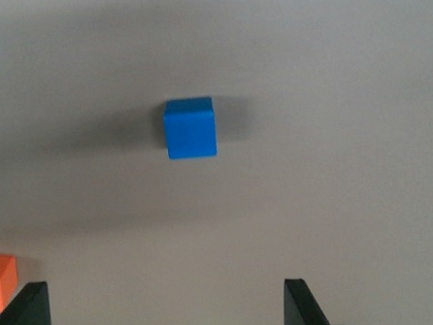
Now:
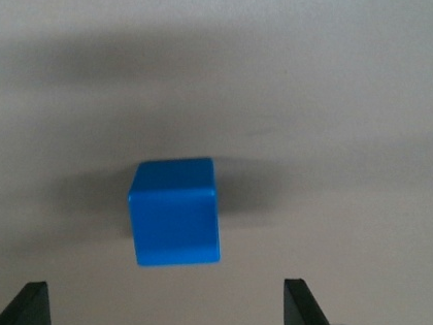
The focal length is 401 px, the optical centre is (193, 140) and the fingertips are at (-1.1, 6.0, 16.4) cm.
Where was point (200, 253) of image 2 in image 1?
[205, 151]
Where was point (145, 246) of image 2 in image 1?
[174, 146]
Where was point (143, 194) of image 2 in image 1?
[171, 116]
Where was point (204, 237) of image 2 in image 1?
[208, 141]
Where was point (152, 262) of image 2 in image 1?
[177, 156]
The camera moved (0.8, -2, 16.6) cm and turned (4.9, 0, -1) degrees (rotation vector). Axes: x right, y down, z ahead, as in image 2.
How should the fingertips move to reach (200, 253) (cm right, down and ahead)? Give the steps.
In image 1: (205, 151)
Lens distortion: small
With the camera's turn undone = (205, 151) rotated by (-4.9, 0, 1) degrees = (205, 186)
Parallax in y = 186 − 253 = -67 px
Pixels from centre = 186 − 140 = 46 px
Depth = (focal length × move down − pixels from centre × move ahead) ÷ parallax = (401 × (-2) − 46 × 16.6) ÷ (-67) = (-802 − 763.6) ÷ (-67) = -1565.6 ÷ (-67) = 23.4 cm
Right of the camera = (x − centre x) × depth ÷ focal length = (200 − 193) × 23.4 ÷ 401 = 0.4 cm
Down from the camera = (y − centre y) × depth ÷ focal length = (253 − 140) × 23.4 ÷ 401 = 6.6 cm
Offset = (right, down, depth) − fingertips = (0.4, 6.6, 23.4) − (-1.1, 6.0, 16.4) = (1.5, 0.6, 7.0) cm
Is that point where the fingertips would close? no
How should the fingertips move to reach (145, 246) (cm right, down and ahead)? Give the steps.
In image 1: (174, 146)
Lens distortion: small
With the camera's turn undone = (174, 146) rotated by (-4.9, 0, 1) degrees = (174, 180)
Parallax in y = 180 − 246 = -66 px
Pixels from centre = 180 − 140 = 40 px
Depth = (focal length × move down − pixels from centre × move ahead) ÷ parallax = (401 × (-2) − 40 × 16.6) ÷ (-66) = (-802 − 664) ÷ (-66) = -1466 ÷ (-66) = 22.2 cm
Right of the camera = (x − centre x) × depth ÷ focal length = (145 − 193) × 22.2 ÷ 401 = -2.7 cm
Down from the camera = (y − centre y) × depth ÷ focal length = (246 − 140) × 22.2 ÷ 401 = 5.9 cm
Offset = (right, down, depth) − fingertips = (-2.7, 5.9, 22.2) − (-1.1, 6.0, 16.4) = (-1.6, -0.1, 5.8) cm
Is that point where the fingertips would close? no
